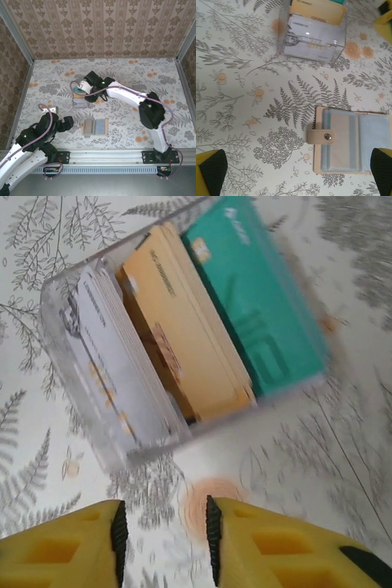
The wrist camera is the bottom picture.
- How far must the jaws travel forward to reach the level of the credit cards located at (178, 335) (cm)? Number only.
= 8.1
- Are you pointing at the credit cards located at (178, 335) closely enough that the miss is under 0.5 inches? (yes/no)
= no
